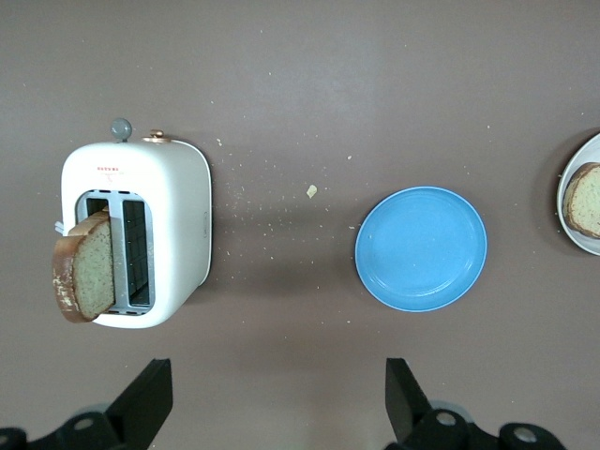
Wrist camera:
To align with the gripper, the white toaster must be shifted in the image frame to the right.
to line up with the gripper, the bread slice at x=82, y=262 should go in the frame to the right.
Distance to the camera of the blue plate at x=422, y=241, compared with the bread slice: farther.
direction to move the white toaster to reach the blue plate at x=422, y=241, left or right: right
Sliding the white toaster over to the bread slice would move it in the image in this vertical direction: down.
